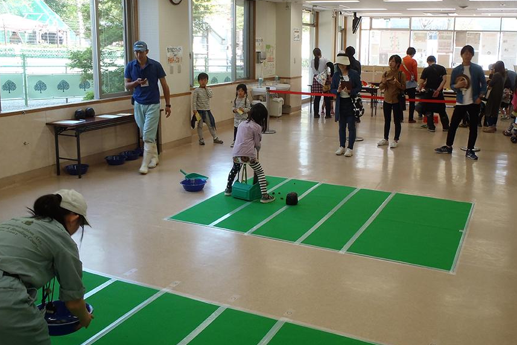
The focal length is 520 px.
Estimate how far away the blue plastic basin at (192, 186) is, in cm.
639.8
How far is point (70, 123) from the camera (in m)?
7.00
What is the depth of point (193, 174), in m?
6.59
